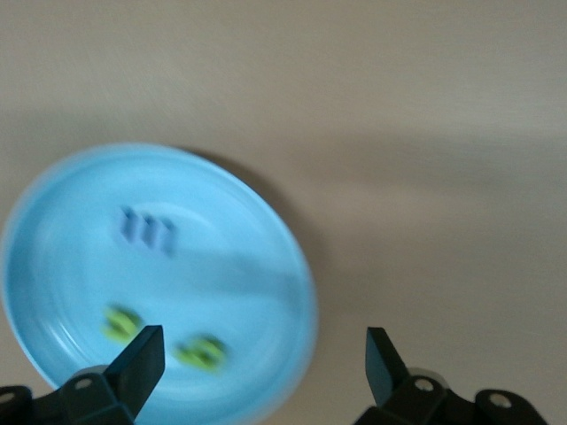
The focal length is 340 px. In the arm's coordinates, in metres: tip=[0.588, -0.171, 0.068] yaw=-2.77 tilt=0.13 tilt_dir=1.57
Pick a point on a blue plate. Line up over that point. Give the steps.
Blue plate: at (130, 236)
Going straight down, the gripper lands at: (275, 290)
Error right in the image ≈ -0.095 m
Error up in the image ≈ 0.036 m
Image right, in the arm's axes = (cos(yaw), sin(yaw)) = (cos(-2.77), sin(-2.77)) = (-0.932, -0.363)
Image up, in the arm's axes = (-sin(yaw), cos(yaw)) = (0.363, -0.932)
Move = error right * image right + error up * image up = -0.095 * (-0.932, -0.363) + 0.036 * (0.363, -0.932) = (0.102, 0.001) m
New position = tip + move = (0.588, -0.171) + (0.102, 0.001) = (0.690, -0.170) m
Length of the move = sqrt(0.102^2 + 0.001^2) = 0.102 m
Lined up before moving (within 0.02 m)? 0.102 >= 0.02, so no
